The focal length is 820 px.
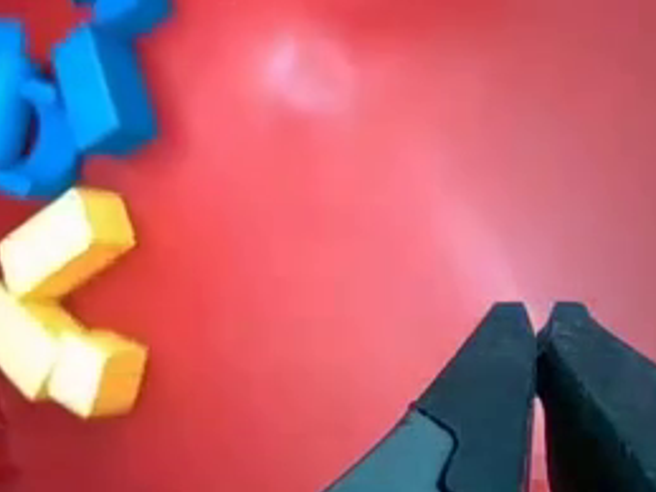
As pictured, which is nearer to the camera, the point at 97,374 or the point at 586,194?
the point at 586,194

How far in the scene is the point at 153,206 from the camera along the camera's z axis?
308mm

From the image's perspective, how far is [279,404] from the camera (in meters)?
0.28

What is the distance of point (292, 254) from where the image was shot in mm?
277

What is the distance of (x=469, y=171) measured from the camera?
245 millimetres

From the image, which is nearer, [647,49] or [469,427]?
[469,427]

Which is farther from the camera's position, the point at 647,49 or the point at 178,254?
the point at 178,254

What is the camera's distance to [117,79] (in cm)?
29.6

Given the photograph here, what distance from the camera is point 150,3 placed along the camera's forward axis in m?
0.30

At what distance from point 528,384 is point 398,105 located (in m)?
0.19

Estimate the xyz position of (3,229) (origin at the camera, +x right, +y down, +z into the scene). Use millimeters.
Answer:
(-122, -7, 343)

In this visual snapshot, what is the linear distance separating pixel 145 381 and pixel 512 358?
23.7 cm

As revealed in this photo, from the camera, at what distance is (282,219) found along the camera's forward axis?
27.9 centimetres

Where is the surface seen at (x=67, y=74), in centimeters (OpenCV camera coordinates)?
(-8.8, -6.0, 30.1)

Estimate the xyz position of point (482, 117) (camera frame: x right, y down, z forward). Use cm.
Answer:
(4.7, -3.9, 24.4)

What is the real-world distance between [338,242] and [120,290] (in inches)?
3.58

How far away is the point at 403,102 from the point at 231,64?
0.07m

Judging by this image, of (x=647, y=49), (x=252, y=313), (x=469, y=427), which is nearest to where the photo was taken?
(x=469, y=427)

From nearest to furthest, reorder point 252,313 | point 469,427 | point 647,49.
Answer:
point 469,427
point 647,49
point 252,313

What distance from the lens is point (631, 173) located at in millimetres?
219

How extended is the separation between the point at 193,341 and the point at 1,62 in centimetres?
12.8

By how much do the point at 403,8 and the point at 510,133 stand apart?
0.186ft

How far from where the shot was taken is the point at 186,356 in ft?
0.97
